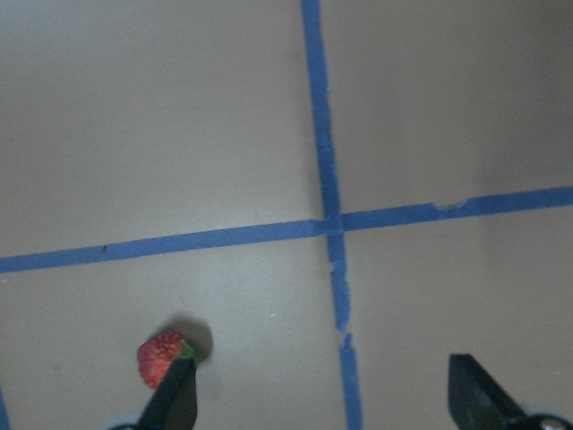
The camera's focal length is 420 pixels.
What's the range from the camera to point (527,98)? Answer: Roughly 20.5 cm from the viewpoint.
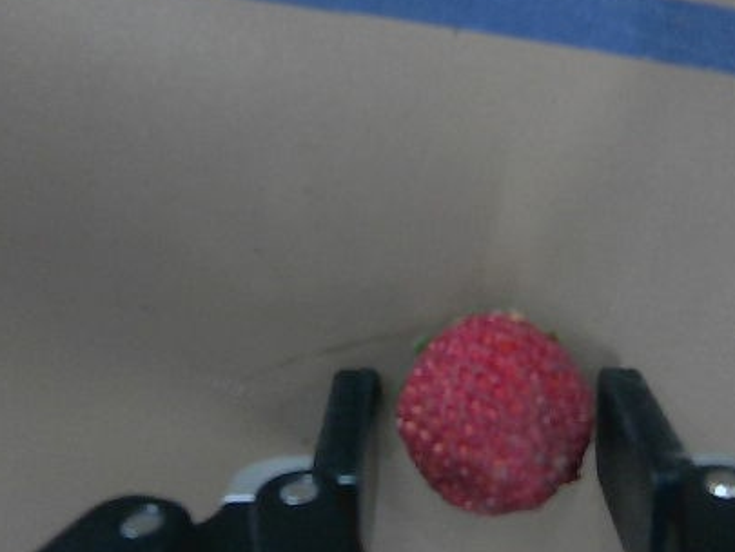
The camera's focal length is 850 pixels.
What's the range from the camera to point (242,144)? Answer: Roughly 13.4 cm from the viewpoint.
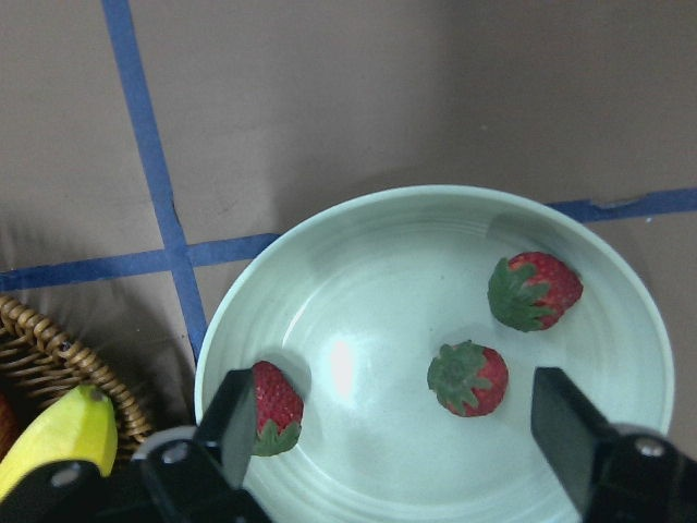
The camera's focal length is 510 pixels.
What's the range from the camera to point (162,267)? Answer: Roughly 22.1 cm from the viewpoint.
